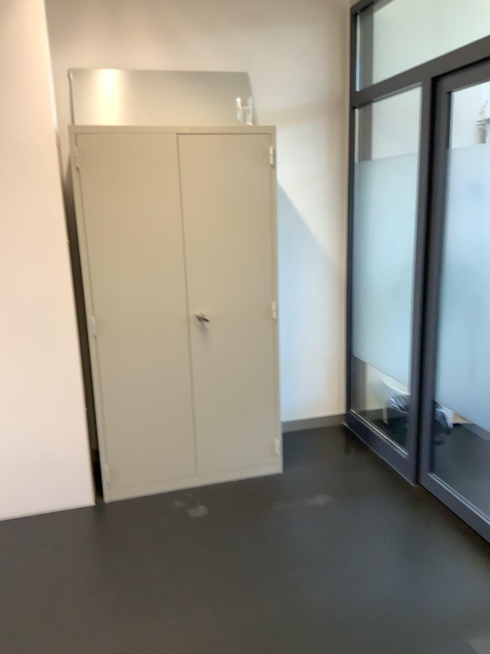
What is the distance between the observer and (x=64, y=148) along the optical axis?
99.3 inches

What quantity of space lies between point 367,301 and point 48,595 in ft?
8.05

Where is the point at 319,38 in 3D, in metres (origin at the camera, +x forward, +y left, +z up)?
(3.24, -0.45, 1.67)

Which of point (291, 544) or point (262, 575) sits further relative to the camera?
point (291, 544)

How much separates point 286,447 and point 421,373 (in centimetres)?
108

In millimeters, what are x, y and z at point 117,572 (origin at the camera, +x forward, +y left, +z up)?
(2316, 538, -1072)

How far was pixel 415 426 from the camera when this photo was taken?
2902 millimetres

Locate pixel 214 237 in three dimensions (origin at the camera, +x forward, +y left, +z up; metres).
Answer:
(2.77, 0.15, 0.42)

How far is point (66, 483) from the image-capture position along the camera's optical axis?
2840mm

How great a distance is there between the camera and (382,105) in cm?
344

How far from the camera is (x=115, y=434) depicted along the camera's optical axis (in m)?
2.84

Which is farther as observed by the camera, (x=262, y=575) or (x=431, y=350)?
(x=431, y=350)

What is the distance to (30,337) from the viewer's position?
8.69 ft

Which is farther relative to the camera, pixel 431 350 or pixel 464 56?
pixel 431 350

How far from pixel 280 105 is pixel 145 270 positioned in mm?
1364

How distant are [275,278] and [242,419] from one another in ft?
3.00

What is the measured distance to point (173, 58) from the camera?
3.07 metres

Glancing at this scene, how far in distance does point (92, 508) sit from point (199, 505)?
0.56 meters

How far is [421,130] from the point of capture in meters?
2.55

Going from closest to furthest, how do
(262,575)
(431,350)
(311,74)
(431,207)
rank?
(262,575), (431,207), (431,350), (311,74)

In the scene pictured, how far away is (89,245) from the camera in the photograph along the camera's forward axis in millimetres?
2617

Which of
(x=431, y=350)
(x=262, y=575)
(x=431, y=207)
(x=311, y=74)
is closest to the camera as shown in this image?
(x=262, y=575)

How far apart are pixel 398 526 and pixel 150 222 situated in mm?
1887
